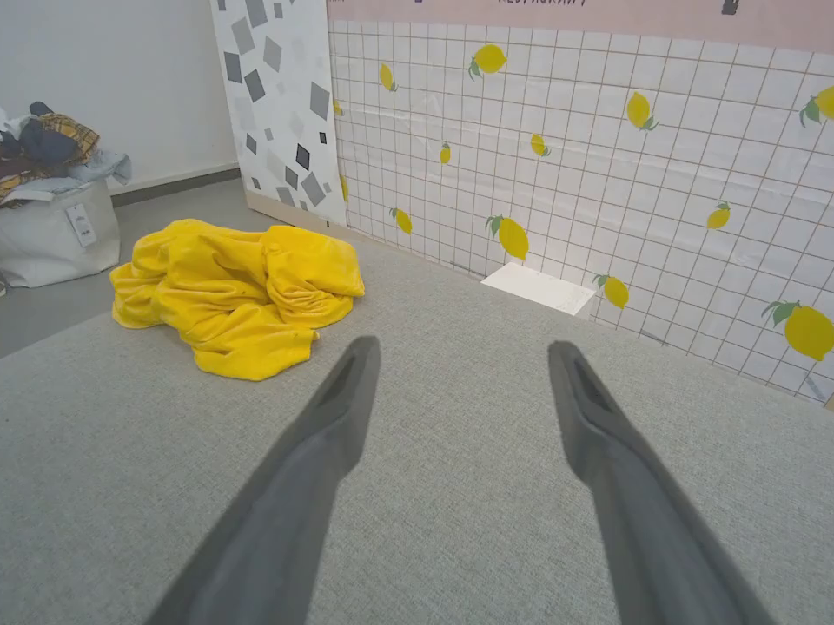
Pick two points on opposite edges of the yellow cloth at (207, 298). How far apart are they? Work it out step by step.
True size ≈ 21.5 cm
Opposite edges: (115, 293), (351, 308)
Size in pixels = √((351 - 115)² + (308 - 293)²) = 236 px
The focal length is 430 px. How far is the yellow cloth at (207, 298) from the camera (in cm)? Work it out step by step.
Depth = focal length × true size / size in pixels = 430 × 21.5 / 236 = 39.2 cm
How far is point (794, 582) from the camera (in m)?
0.21
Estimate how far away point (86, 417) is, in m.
0.29
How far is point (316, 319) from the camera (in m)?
0.38
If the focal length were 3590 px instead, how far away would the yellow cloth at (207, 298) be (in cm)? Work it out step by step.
Depth = focal length × true size / size in pixels = 3590 × 21.5 / 236 = 327.1 cm
